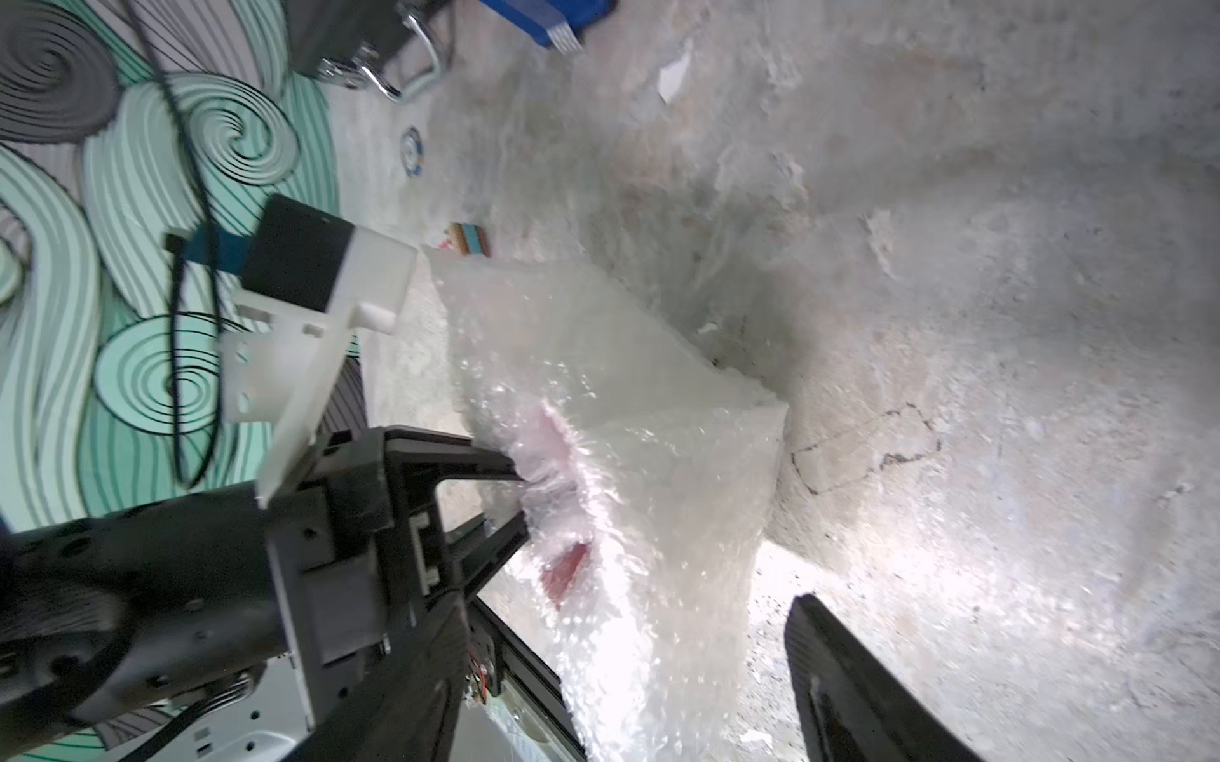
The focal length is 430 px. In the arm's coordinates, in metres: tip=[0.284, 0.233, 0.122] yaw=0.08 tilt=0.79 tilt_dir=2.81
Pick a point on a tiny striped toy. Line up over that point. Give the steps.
Tiny striped toy: at (469, 240)
Spot straight below the gripper: (815, 467)
Gap right in the picture ≈ -0.261 m
Gap up in the picture ≈ 0.106 m
Picture right, in the arm's axes = (cos(yaw), sin(yaw)) = (cos(0.08), sin(0.08)) = (0.997, 0.080)
Picture up, in the arm's axes = (-sin(yaw), cos(yaw)) = (-0.080, 0.997)
Move = gap right × picture right + gap up × picture up = -0.261 × (0.997, 0.080) + 0.106 × (-0.080, 0.997) = (-0.269, 0.085) m
Target = tip + move = (0.284, 0.233) + (-0.269, 0.085) = (0.015, 0.318) m
Distance to move = √((-0.269)² + 0.085²) = 0.282 m
Lined up to begin with (within 0.02 m)? 0.282 ≥ 0.02, so no
